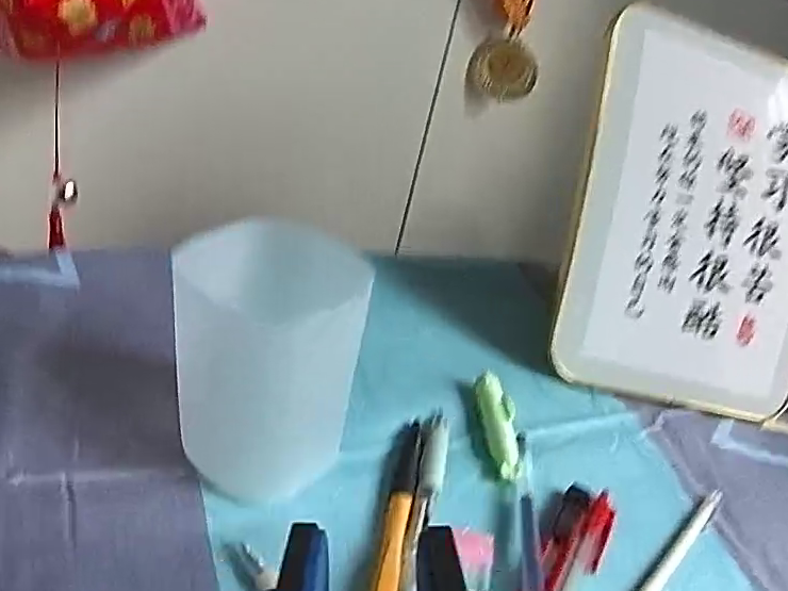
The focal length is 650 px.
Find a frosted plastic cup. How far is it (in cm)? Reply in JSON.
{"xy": [272, 358], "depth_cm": 22.0}
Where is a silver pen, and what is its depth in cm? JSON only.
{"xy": [655, 581], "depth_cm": 27.5}
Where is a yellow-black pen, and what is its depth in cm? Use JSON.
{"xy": [394, 560], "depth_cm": 25.3}
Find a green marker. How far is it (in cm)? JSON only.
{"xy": [497, 424], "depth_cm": 32.6}
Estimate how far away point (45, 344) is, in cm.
31.8
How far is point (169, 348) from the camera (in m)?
0.338
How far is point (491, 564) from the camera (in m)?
0.265
